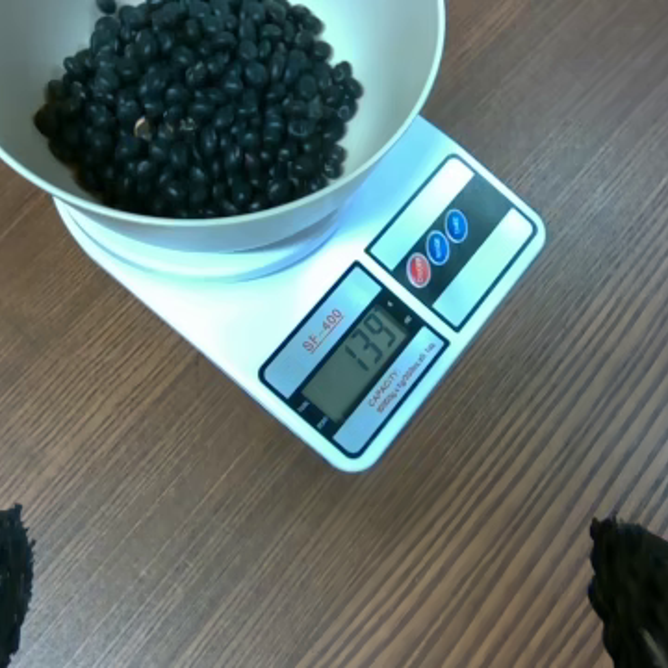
the white bowl at pixel (8,39) relative offset (hand frame): Left by 11.6 cm; up by 7.3 cm; forward by 17.5 cm.
fingertip-to-white scale at pixel (336,316) lateral offset: Right by 0.6 cm.
remaining stroke from the gripper tips to the white scale at pixel (336,316): 16.8 cm.
